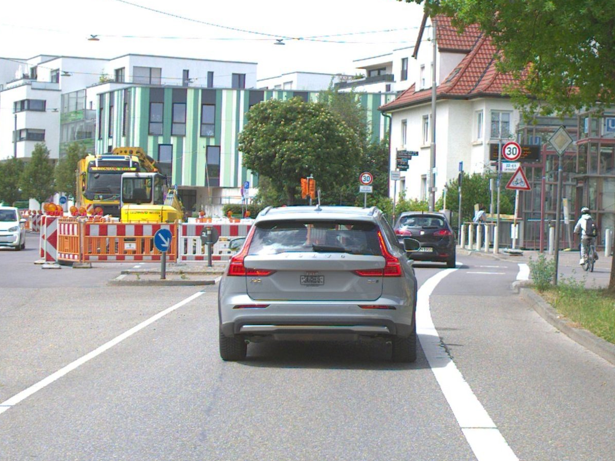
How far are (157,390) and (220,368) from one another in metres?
2.04

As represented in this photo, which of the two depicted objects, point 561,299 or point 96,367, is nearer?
point 96,367

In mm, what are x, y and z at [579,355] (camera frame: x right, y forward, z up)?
(2747, 17711, -1258)

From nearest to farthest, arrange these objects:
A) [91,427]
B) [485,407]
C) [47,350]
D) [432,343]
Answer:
[91,427]
[485,407]
[47,350]
[432,343]

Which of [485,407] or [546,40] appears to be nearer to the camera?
[485,407]

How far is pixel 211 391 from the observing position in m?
14.1

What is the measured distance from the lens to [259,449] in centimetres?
1074

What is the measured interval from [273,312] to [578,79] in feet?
60.3

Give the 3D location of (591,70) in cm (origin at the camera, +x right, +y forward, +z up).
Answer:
(474, 2928, 264)

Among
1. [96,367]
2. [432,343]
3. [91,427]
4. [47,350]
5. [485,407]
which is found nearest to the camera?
[91,427]

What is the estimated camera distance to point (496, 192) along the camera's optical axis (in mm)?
77737

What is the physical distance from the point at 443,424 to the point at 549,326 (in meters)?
9.95

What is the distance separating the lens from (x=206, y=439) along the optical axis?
11.3m

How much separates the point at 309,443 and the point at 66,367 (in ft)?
17.8

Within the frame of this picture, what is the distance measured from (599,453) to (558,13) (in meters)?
17.5

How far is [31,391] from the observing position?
13954 millimetres

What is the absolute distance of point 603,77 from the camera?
98.9ft

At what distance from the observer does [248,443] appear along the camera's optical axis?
10.9 meters

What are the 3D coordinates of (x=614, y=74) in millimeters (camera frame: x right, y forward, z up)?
(4720, 26979, 2373)

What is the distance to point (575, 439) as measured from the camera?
1149 cm

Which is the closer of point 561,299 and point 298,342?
point 298,342

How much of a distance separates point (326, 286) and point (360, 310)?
0.39 m

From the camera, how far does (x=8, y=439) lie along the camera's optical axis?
437 inches
